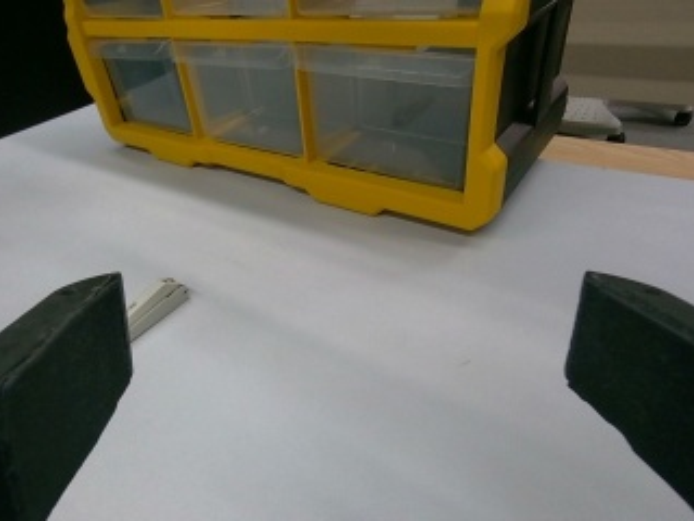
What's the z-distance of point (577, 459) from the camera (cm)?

17.3 cm.

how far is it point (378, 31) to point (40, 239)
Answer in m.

0.278 m.

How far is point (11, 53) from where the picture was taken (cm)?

109.7 cm.

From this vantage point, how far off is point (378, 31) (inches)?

10.1 in.

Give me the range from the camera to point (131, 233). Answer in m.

0.328 m.

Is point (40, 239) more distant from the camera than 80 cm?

No.

